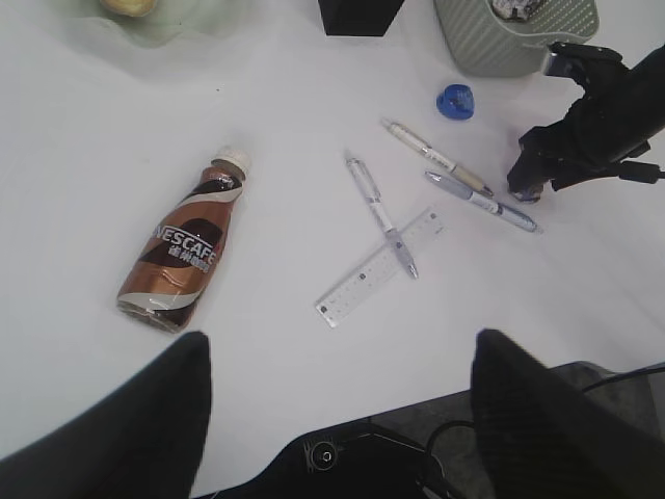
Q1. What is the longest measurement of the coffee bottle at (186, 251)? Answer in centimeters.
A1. around 16.2cm

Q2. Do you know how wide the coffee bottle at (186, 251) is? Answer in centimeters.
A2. Close to 5.5cm.

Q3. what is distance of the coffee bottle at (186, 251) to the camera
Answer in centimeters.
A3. Close to 39.7cm.

